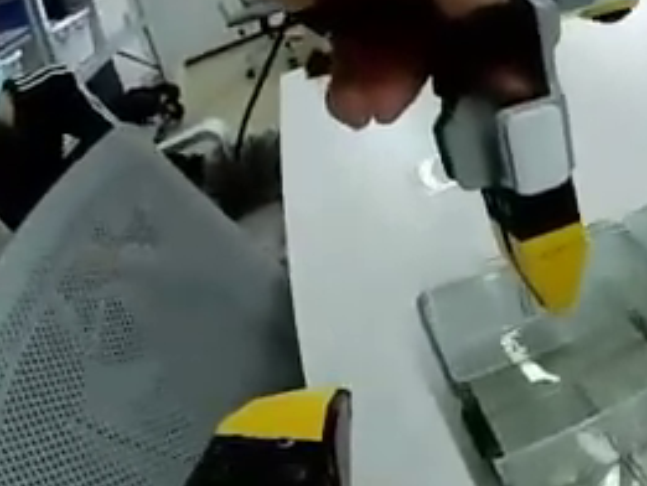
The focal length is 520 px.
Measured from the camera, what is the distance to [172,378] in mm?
284

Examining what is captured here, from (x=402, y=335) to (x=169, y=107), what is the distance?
332.7 centimetres

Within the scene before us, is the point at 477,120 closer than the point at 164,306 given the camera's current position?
Yes

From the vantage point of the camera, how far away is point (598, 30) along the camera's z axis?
57.9 cm

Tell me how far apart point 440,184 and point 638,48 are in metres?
0.33

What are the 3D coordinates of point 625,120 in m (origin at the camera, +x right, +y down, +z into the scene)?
(0.263, -0.107, 0.395)

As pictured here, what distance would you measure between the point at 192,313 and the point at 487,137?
0.22 metres

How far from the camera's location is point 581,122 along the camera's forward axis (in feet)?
1.37

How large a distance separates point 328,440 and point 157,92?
11.368 feet

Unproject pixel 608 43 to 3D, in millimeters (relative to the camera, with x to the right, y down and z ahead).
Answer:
(341, -246, 537)

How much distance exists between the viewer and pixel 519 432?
0.761 ft

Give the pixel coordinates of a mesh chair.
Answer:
(85, 378)

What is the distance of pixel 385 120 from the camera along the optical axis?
0.650 ft

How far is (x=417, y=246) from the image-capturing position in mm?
373

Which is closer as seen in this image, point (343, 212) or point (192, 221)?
point (192, 221)

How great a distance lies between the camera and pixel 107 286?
0.926ft

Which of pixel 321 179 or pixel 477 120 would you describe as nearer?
pixel 477 120

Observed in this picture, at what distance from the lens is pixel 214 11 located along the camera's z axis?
4194 mm
